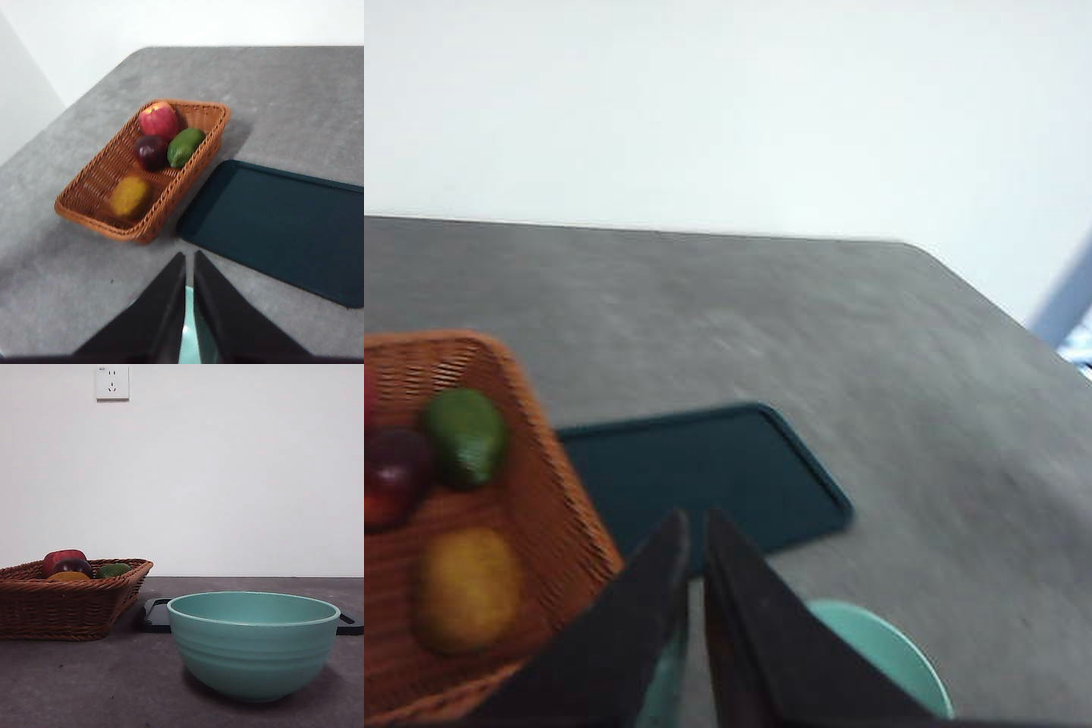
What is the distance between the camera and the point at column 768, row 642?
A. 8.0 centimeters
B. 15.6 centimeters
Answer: A
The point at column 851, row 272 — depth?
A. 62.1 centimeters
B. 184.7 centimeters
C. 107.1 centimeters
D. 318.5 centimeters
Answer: C
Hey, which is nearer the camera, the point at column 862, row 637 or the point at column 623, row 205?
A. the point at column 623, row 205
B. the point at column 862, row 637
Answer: B
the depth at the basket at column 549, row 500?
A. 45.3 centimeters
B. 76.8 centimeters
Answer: A
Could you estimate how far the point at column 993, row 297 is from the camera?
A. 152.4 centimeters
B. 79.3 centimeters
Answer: A
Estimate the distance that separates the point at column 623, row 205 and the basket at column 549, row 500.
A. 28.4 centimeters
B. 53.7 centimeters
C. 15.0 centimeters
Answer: B
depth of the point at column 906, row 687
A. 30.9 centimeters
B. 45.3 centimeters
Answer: B
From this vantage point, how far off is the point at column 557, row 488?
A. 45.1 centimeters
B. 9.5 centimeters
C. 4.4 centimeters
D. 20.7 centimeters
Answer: A
